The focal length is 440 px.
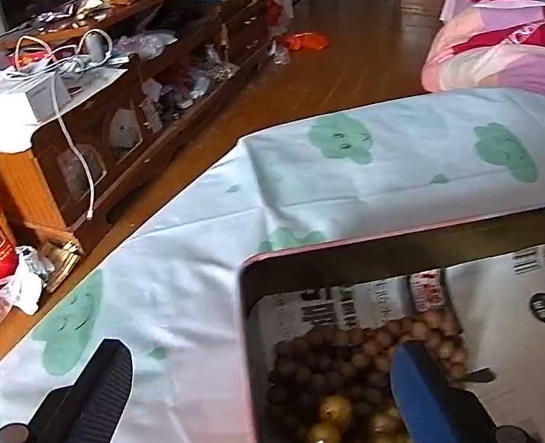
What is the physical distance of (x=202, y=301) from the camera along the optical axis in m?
0.206

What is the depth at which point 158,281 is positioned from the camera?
0.712 ft

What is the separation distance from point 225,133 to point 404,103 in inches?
49.63

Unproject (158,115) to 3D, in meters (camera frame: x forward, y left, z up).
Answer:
(1.396, 0.374, 0.349)

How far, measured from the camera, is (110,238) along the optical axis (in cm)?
116.5

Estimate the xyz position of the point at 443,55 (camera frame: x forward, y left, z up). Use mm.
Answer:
(825, -356, 344)

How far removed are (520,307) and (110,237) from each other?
1136mm

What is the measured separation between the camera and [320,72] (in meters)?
1.946

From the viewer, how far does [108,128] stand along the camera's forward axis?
1.120 meters

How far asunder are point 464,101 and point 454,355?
244 mm

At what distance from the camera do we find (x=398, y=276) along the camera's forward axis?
196 millimetres

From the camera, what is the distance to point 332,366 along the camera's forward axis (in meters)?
0.156

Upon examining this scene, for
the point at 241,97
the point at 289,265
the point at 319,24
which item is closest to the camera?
the point at 289,265

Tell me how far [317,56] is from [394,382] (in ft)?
7.156

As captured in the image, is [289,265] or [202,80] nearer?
[289,265]

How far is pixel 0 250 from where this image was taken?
1.023 m

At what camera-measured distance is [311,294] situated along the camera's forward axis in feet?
0.641

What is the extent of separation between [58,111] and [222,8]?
3.028ft

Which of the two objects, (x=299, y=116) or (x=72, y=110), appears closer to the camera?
(x=72, y=110)

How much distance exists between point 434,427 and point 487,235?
129 millimetres

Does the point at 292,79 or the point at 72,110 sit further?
the point at 292,79

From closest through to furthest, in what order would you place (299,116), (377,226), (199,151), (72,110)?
(377,226), (72,110), (199,151), (299,116)

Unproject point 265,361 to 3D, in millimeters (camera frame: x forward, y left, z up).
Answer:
(176, 3, -57)
